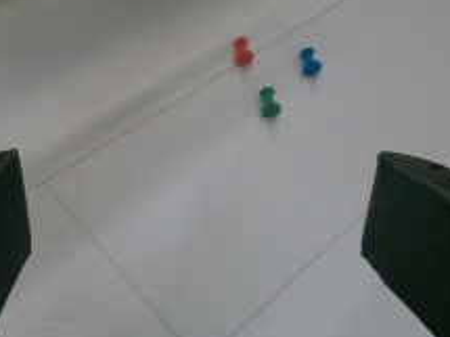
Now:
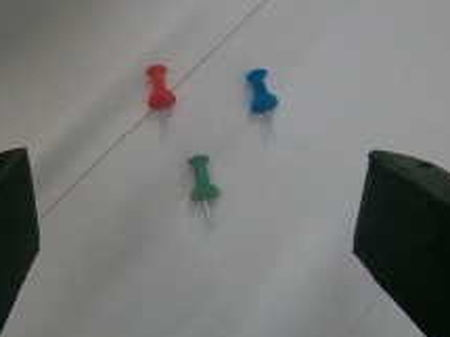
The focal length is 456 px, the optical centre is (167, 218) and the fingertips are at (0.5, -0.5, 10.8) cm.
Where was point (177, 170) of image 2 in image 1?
[250, 100]
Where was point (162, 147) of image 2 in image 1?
[240, 87]
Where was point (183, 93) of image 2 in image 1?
[258, 57]
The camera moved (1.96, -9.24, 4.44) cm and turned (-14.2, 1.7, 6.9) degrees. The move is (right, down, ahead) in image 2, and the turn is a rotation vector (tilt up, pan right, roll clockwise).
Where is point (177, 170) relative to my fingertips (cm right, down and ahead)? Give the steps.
Same point in image 1: (250, 100)
Lens distortion: small
With the camera's turn undone = (250, 100) rotated by (14.2, -1.7, -6.9) degrees = (221, -40)
Shift in y = -40 - 170 = -210 px
Pixels from centre = -40 - 218 = -258 px
Depth = (focal length × move down - pixels from centre × move ahead) / shift = (456 × (-9.24) - (-258) × 4.44) / (-210) = (-4213.44 - (-1145.52)) / (-210) = -3067.92 / (-210) = 14.6 cm
Right of the camera = (x - centre x) × depth / focal length = (177 - 167) × 14.6 / 456 = 0.3 cm
Down from the camera = (y - centre y) × depth / focal length = (170 - 218) × 14.6 / 456 = -1.5 cm
From the fingertips = (right, down, depth) - fingertips = (0.3, -1.5, 14.6) - (0.5, -0.5, 10.8) = (-0.2, -1.0, 3.8) cm
Would closing now pinch that exact spot? no
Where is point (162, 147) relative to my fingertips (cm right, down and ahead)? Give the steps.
Same point in image 1: (240, 87)
Lens distortion: small
With the camera's turn undone = (240, 87) rotated by (14.2, -1.7, -6.9) degrees = (208, -55)
Shift in y = -55 - 147 = -202 px
Pixels from centre = -55 - 218 = -273 px
Depth = (focal length × move down - pixels from centre × move ahead) / shift = (456 × (-9.24) - (-273) × 4.44) / (-202) = (-4213.44 - (-1212.12)) / (-202) = -3001.32 / (-202) = 14.9 cm
Right of the camera = (x - centre x) × depth / focal length = (162 - 167) × 14.9 / 456 = -0.2 cm
Down from the camera = (y - centre y) × depth / focal length = (147 - 218) × 14.9 / 456 = -2.3 cm
From the fingertips = (right, down, depth) - fingertips = (-0.2, -2.3, 14.9) - (0.5, -0.5, 10.8) = (-0.7, -1.8, 4.1) cm
Would closing now pinch that exact spot? no
